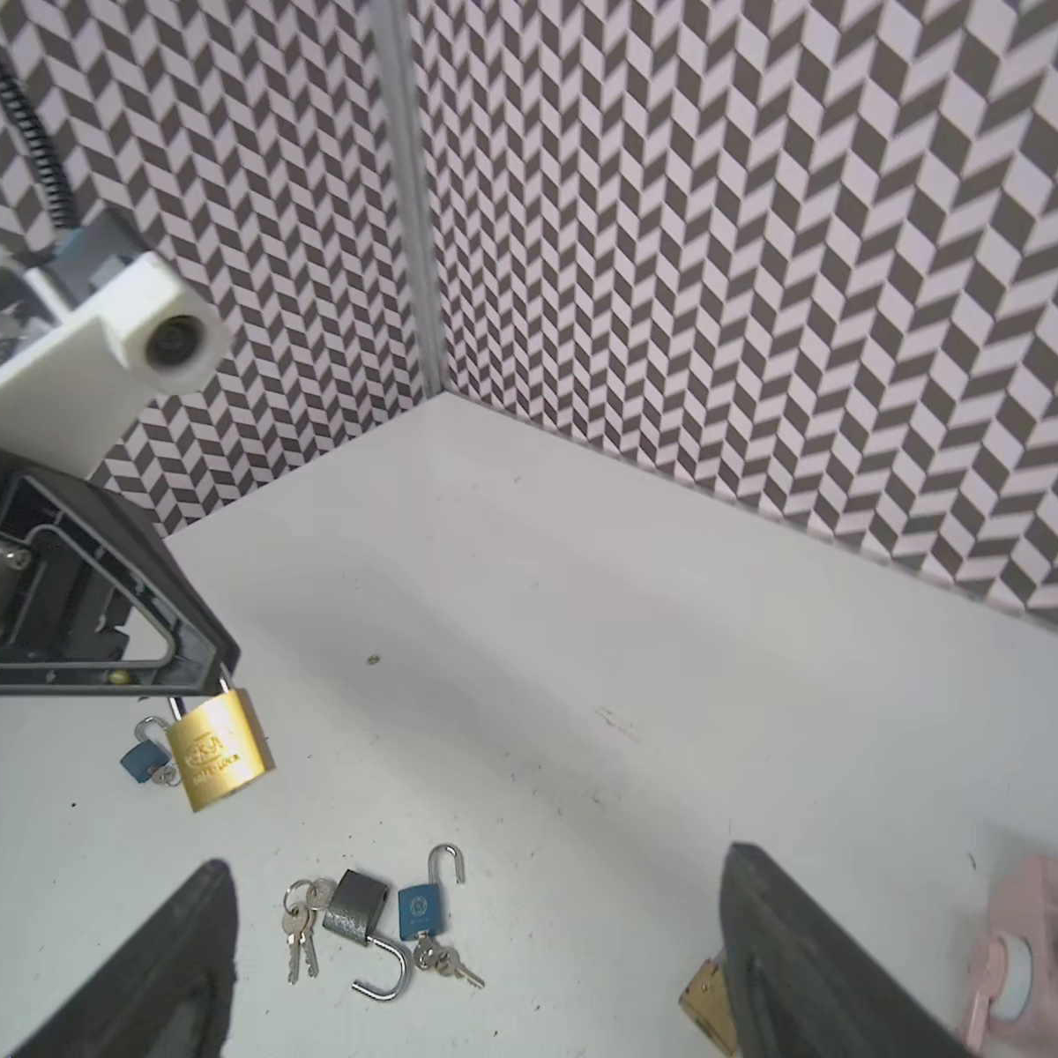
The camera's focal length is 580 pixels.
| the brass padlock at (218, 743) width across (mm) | 25 |
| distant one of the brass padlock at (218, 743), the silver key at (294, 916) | silver key |
